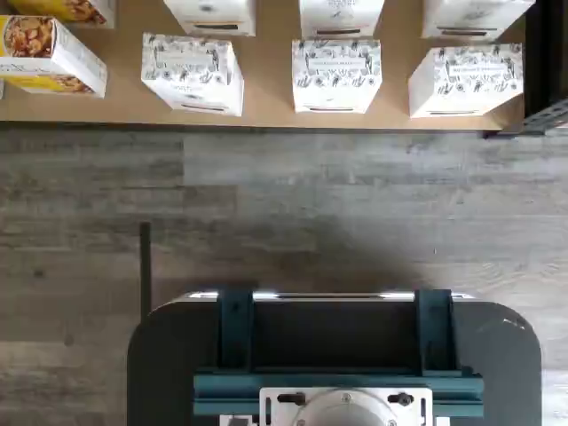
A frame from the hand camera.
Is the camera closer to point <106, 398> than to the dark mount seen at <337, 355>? no
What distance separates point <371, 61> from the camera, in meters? 0.730
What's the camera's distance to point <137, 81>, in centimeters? 92.5
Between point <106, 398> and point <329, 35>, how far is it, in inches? 29.9
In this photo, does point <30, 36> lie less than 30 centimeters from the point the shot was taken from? no
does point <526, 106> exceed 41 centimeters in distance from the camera yes
